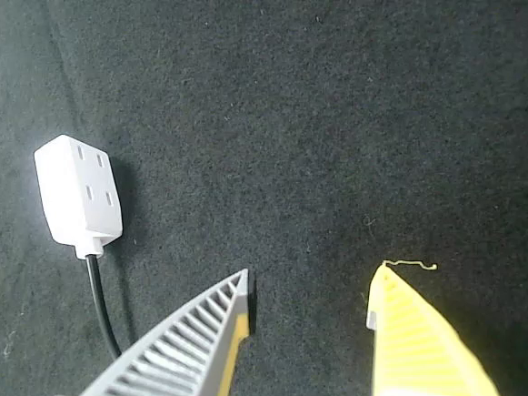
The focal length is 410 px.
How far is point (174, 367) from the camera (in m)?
0.087
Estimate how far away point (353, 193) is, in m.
0.162
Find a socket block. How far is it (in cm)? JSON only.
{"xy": [78, 193], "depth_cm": 18.8}
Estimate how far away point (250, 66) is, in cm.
19.7
